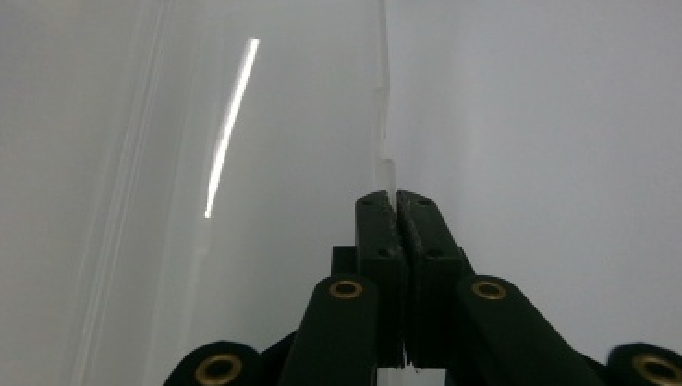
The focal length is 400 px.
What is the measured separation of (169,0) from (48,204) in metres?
0.12

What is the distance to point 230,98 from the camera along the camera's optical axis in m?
0.19

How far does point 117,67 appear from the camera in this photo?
0.21m

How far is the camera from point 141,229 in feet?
0.55

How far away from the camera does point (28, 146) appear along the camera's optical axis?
0.634 ft

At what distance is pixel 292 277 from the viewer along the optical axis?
0.473ft

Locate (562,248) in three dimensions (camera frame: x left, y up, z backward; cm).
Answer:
(-7.7, -1.9, -13.5)

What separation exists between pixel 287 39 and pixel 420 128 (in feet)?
0.27

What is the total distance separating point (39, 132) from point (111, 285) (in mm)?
93

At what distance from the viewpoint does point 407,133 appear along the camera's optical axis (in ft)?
0.54

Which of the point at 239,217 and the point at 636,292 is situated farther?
the point at 239,217

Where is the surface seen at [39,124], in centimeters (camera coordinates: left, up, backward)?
(14.5, 3.3, -19.8)

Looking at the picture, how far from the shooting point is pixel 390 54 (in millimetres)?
181

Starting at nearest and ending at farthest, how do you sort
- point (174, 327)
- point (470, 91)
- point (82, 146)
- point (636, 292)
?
point (636, 292) → point (174, 327) → point (470, 91) → point (82, 146)

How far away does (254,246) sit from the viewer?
0.16 meters

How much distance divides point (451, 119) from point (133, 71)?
15.8cm

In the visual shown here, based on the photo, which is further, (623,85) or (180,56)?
(180,56)

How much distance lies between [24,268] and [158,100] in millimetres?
90

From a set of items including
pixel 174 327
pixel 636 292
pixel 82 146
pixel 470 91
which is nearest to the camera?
pixel 636 292

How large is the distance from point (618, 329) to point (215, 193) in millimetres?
155

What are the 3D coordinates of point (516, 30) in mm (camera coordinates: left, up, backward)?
(-78, 72, -175)

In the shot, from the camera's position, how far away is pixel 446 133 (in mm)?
160
